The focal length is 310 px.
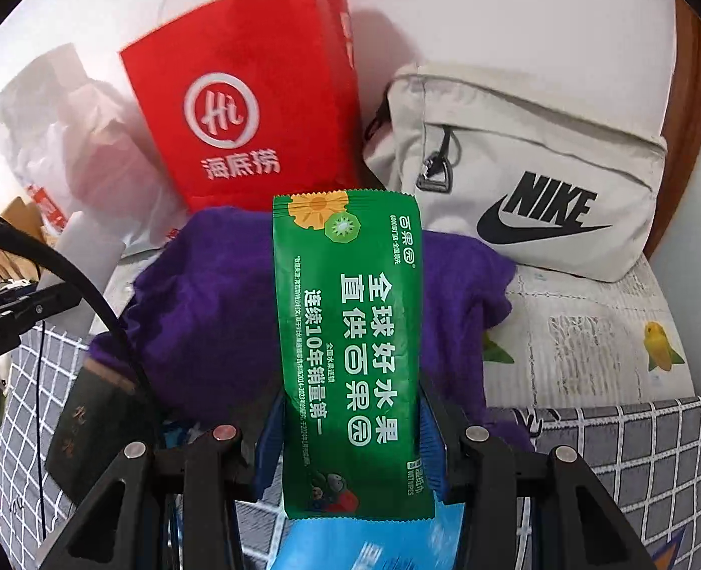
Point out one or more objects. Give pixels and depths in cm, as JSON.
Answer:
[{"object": "purple cloth", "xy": [204, 316], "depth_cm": 28.3}]

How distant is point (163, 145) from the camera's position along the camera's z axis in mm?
293

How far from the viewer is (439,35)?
268 millimetres

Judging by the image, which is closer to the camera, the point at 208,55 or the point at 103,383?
the point at 103,383

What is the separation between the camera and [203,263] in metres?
0.33

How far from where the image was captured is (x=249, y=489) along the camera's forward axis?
0.06 meters

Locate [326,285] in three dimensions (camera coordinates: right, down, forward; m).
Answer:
(-0.008, 0.000, 0.101)

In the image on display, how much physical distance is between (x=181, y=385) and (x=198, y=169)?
0.24 meters

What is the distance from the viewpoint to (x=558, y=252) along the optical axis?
25.4 centimetres

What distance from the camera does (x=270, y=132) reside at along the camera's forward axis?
268 millimetres

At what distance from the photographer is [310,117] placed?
25.3 centimetres

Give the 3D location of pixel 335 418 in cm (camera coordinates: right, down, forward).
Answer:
(-0.5, 4.3, 9.3)

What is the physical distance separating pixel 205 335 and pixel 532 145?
1.138 feet

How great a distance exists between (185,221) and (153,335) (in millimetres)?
193

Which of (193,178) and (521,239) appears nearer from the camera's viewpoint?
(521,239)

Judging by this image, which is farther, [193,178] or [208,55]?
[193,178]

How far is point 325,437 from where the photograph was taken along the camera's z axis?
0.302ft

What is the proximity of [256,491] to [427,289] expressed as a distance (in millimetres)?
229
